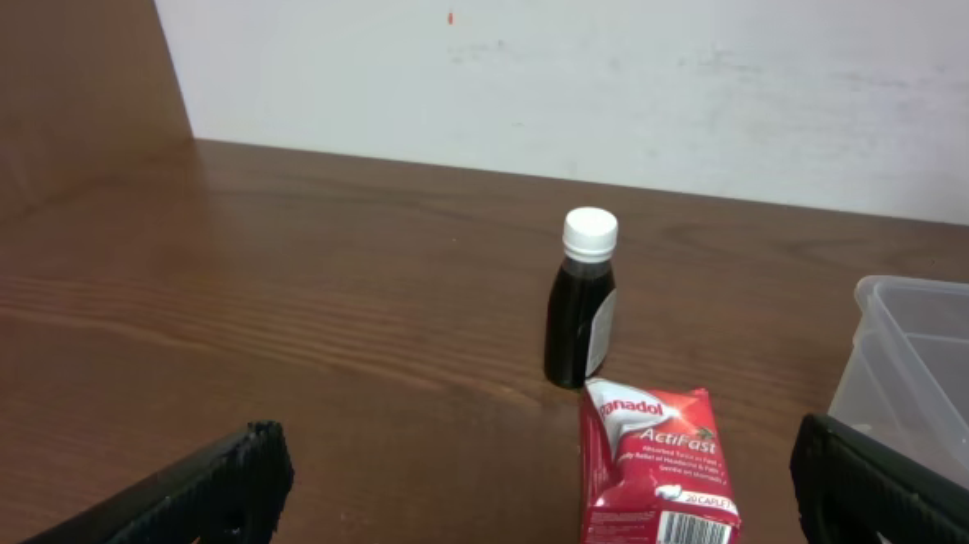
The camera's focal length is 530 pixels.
**With respect to the camera, is the white printed label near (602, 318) moved farther or closer when it's brought to the container near (941, 394)?**
closer

**To reach the white cap near (592, 225), does the container near (941, 394) need to go left or right, judging by the image?**
left

**To reach the container near (941, 394), which way would the white printed label need to slide across the image, right or left?**
right

